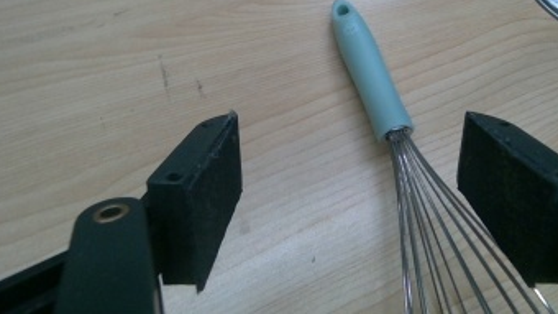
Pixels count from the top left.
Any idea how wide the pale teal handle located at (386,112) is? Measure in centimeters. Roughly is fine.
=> 2 cm
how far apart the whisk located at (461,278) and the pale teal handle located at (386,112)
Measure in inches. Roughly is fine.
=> 4 in
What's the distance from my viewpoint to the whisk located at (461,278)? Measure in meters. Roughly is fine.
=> 0.19 m
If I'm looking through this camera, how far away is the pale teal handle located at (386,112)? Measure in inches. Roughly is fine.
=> 8 in
